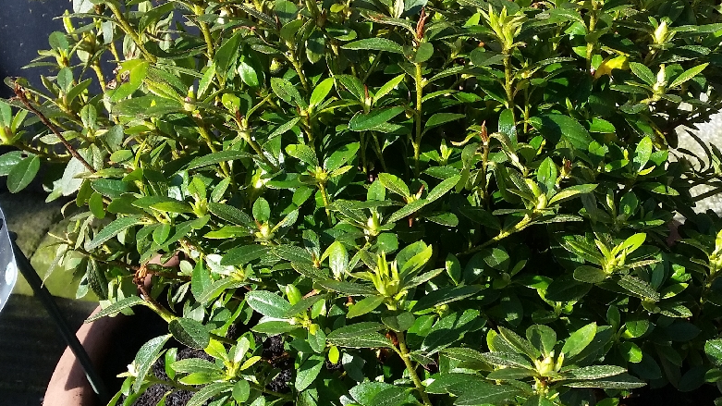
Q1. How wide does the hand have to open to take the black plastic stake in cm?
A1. 0.6cm.

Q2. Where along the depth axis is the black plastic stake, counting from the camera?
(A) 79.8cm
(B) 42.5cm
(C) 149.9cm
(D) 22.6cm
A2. A

